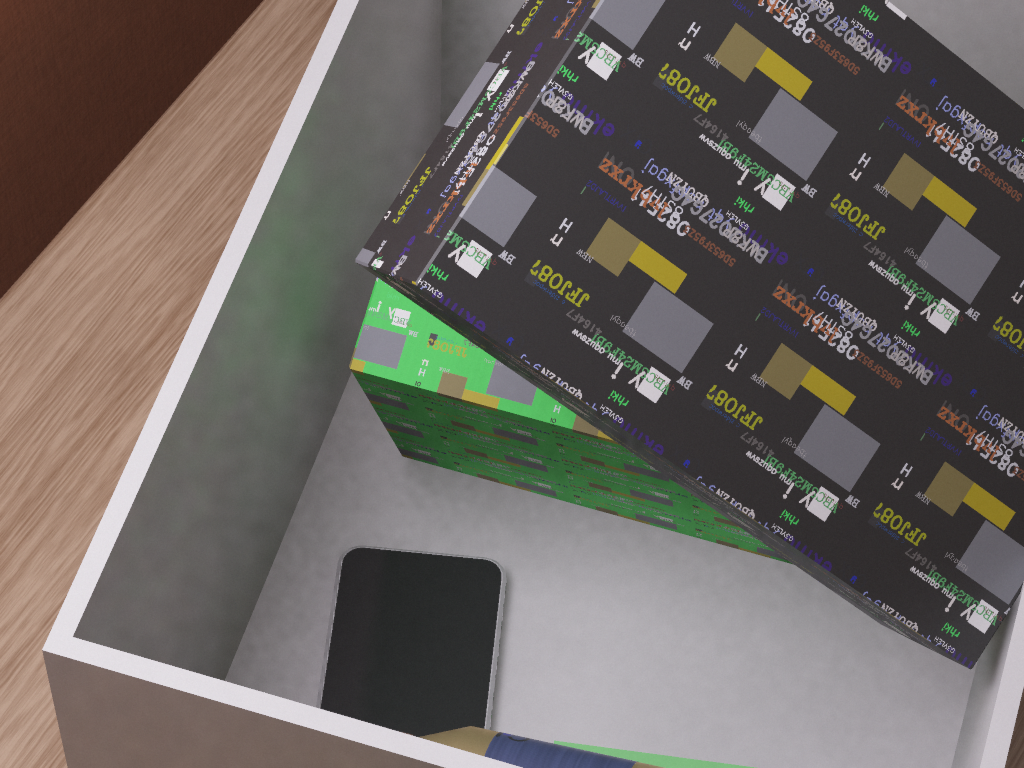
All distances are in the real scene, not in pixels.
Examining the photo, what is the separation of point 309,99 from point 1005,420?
281mm

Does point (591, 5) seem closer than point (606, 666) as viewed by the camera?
Yes

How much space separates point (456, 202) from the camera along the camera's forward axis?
88.3 cm

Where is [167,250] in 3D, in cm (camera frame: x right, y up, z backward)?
(-15.2, 5.9, -128.7)

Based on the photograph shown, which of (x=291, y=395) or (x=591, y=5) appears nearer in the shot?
(x=591, y=5)

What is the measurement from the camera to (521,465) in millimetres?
1164

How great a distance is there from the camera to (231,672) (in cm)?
116.7

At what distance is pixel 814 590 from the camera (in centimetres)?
119.6

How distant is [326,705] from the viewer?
115.1 centimetres

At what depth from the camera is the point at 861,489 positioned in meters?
0.933

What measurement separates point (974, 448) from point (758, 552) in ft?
0.865

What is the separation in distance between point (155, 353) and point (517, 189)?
0.411m

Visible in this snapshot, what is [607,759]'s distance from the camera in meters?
1.052

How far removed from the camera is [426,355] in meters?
1.070

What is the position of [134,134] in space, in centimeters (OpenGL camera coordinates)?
(-19.3, 12.8, -149.5)

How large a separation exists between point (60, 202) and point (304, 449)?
31.6cm

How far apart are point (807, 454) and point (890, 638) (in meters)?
0.279

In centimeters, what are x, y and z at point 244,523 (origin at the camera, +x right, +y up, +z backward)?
(-10.3, -5.4, -112.5)

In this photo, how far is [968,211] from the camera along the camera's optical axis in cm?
93.1

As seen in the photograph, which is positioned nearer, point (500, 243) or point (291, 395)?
point (500, 243)
